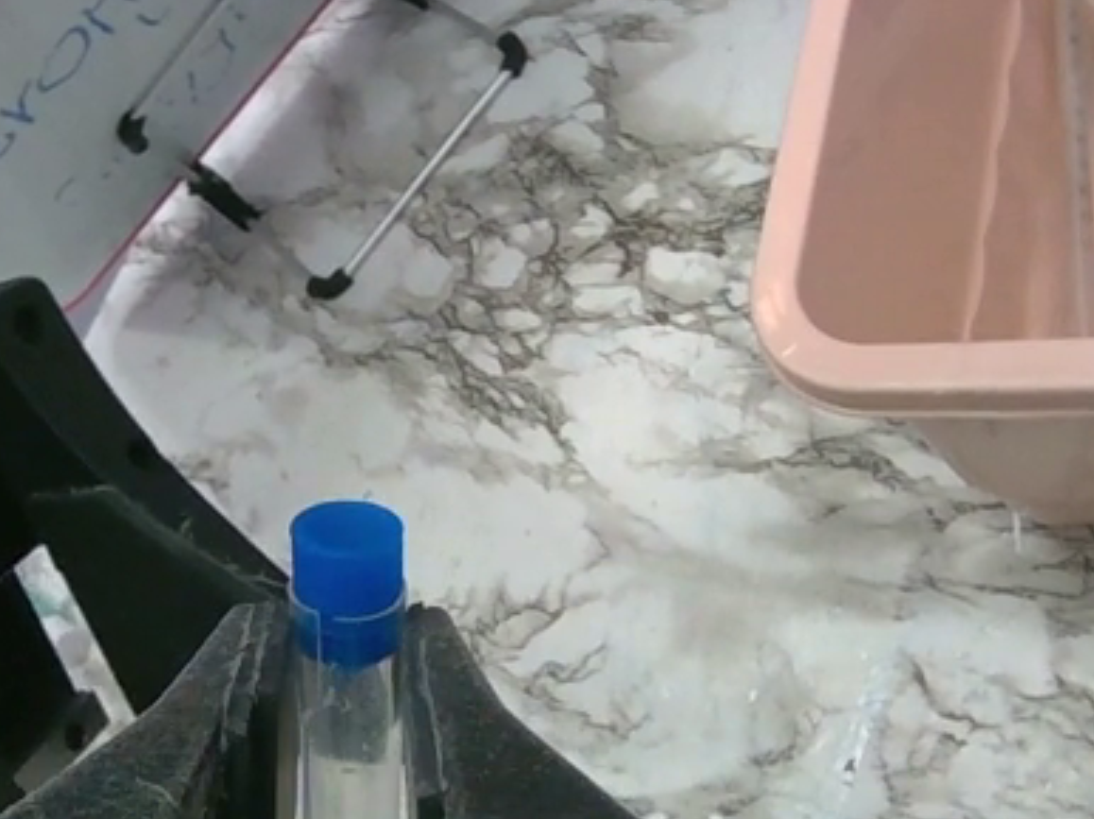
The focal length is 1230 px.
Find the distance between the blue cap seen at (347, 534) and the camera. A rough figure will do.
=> The camera is 5in from the blue cap seen at (347, 534).
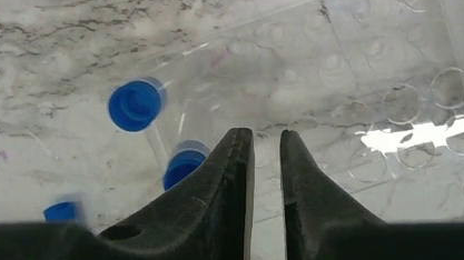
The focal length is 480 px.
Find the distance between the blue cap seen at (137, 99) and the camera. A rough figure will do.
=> The camera is 5in from the blue cap seen at (137, 99).
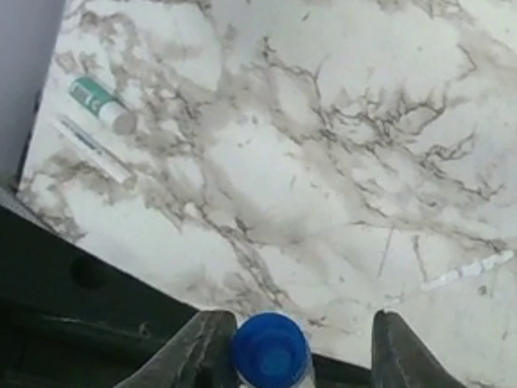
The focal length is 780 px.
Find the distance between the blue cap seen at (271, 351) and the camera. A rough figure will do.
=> The camera is 5in from the blue cap seen at (271, 351).
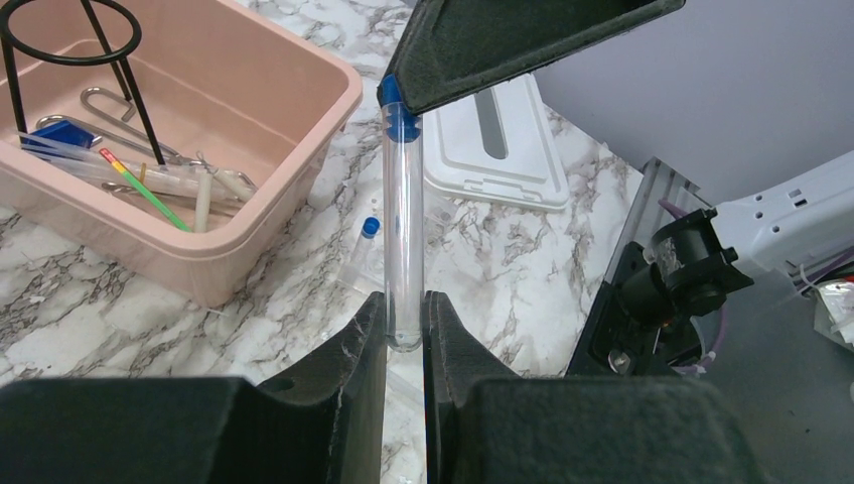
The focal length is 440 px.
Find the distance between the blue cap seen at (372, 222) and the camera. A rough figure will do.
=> The camera is 14in from the blue cap seen at (372, 222).
